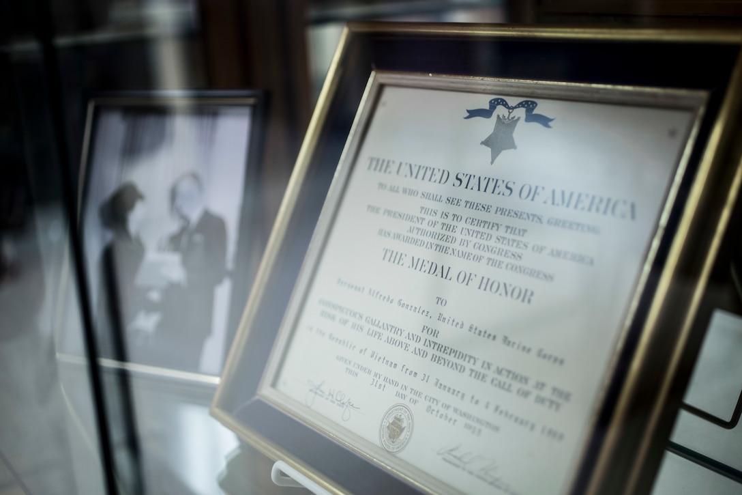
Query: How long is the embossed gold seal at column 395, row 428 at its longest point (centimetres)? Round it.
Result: Roughly 3 cm
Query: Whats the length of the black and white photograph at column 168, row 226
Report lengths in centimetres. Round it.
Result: Roughly 25 cm
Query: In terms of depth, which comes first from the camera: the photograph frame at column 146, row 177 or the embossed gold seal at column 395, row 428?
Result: The embossed gold seal
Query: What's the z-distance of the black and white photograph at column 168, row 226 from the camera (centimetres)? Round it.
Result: Roughly 85 cm
